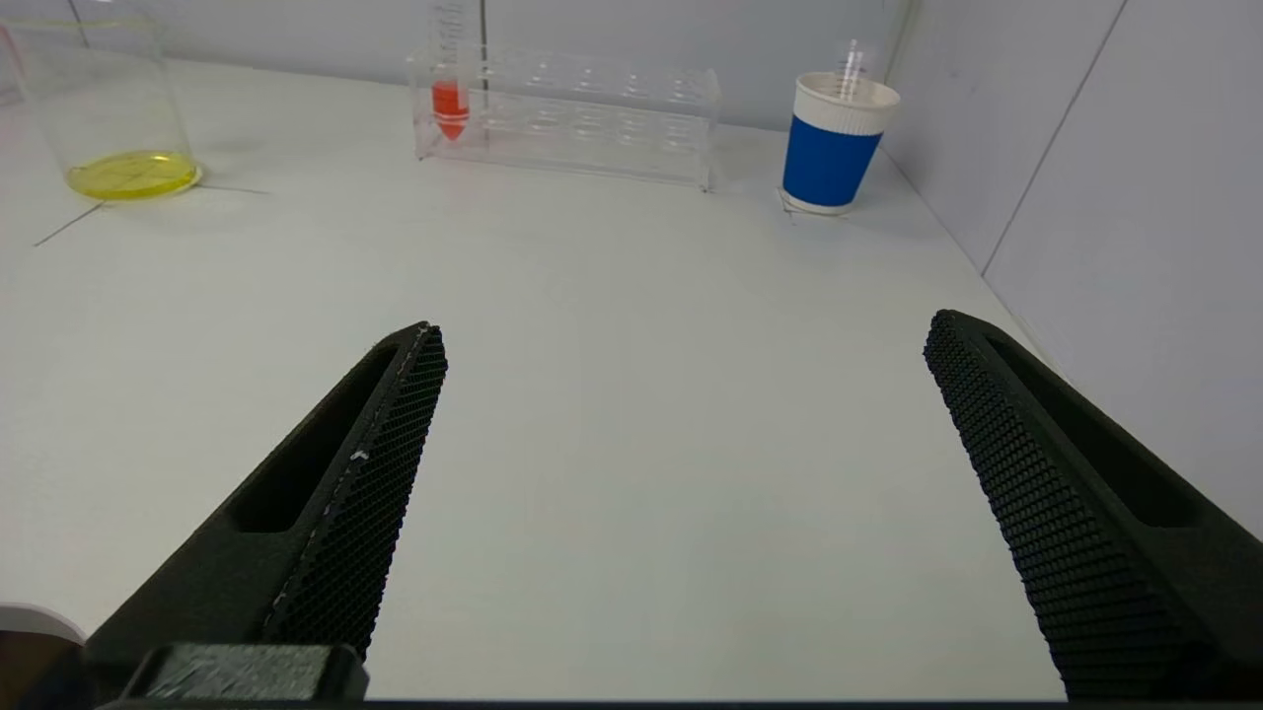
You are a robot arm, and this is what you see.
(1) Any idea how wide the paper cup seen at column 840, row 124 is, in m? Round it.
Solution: 0.06
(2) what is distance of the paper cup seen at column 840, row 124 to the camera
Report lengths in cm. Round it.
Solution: 46
